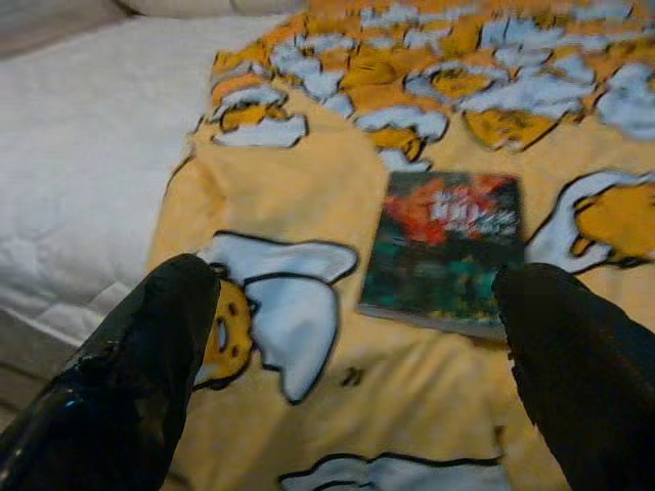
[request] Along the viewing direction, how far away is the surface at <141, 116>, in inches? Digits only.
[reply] 29.3
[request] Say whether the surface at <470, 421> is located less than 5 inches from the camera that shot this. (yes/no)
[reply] no
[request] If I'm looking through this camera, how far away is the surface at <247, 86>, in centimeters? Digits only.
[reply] 68.1
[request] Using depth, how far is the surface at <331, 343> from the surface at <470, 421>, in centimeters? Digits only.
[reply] 12.1
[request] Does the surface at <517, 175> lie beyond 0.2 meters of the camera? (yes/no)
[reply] yes
